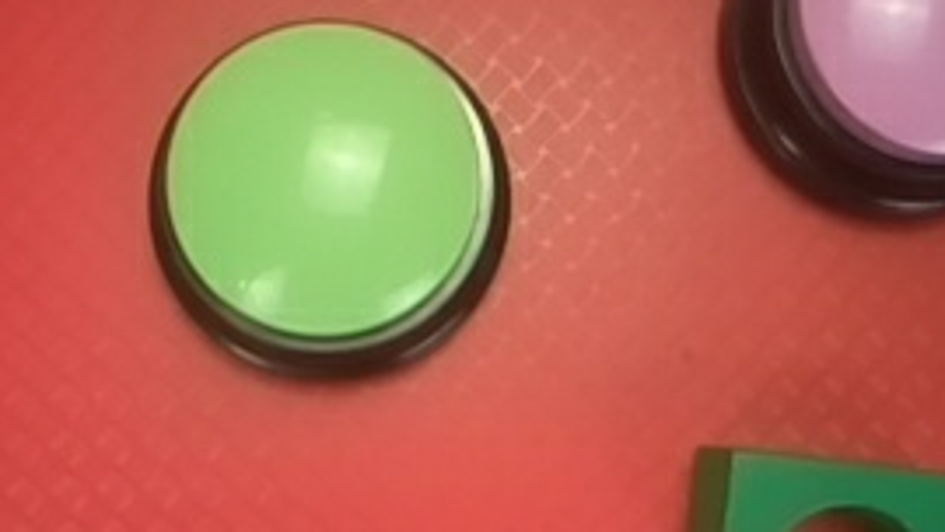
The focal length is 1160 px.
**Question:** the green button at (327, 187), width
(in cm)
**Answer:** 8.3 cm

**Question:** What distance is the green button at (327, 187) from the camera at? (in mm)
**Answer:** 261 mm

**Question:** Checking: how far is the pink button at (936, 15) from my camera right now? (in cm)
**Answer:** 26.5 cm

